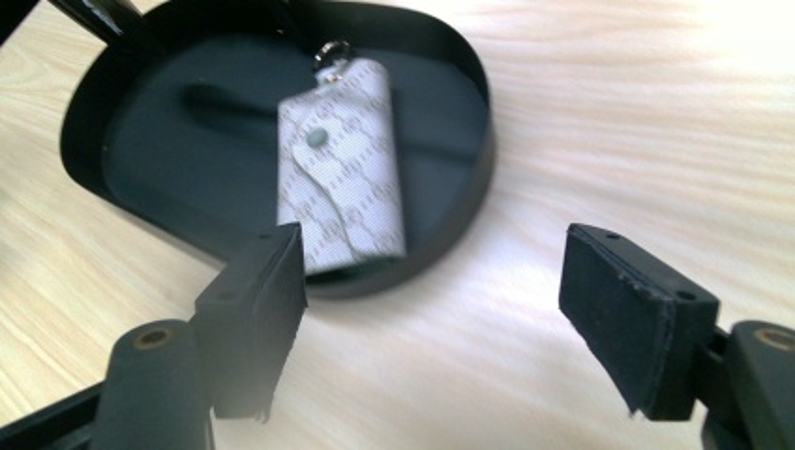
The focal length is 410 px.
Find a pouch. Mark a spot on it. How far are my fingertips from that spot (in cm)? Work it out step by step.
Where the fingertips would meet: pixel (429, 248), depth ≈ 11.2 cm
Pouch: pixel (342, 169), depth ≈ 18.7 cm
Forward = object depth − fingertip depth = 18.7 − 11.2 = 7.5 cm
Right of the fingertips ≈ -3.4 cm
Down from the fingertips ≈ -3.2 cm
Total distance = √(forward² + right² + down²) = √(7.5² + (-3.4)² + (-3.2)²) = 8.8 cm
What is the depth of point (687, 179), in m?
0.164
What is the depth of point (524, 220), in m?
0.178
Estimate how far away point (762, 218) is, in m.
0.150
